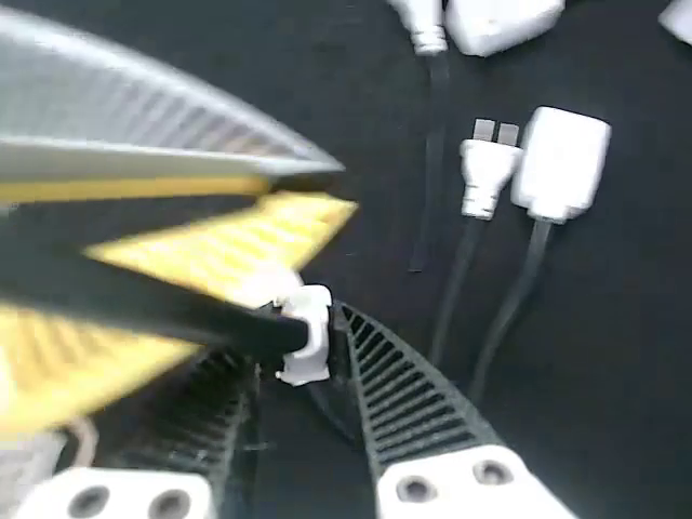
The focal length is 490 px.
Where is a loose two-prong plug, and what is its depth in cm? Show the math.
Location: (487, 167)
Opposite edges: (463, 158), (509, 178)
Span in pixels = sqrt((509 - 463)^2 + (178 - 158)^2) = 50 px
Actual span ≈ 2.5 cm
Depth = focal length * actual span / span in pixels = 490 * 2.5 / 50 = 24.5 cm
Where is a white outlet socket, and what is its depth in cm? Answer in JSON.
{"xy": [562, 161], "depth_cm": 23.5}
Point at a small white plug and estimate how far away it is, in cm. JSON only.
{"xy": [317, 351], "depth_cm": 11.9}
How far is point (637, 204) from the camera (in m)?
0.247
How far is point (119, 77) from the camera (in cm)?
8.7
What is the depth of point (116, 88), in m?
0.087
